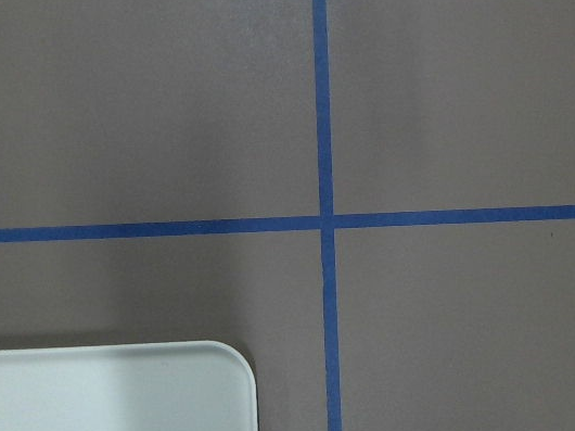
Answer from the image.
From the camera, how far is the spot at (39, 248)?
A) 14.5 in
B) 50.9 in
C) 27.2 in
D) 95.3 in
A)
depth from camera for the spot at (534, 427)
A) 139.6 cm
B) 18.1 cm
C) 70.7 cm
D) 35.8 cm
D)
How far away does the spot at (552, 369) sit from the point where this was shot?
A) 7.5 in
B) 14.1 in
B)
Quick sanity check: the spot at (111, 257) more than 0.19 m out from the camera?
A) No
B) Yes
B)
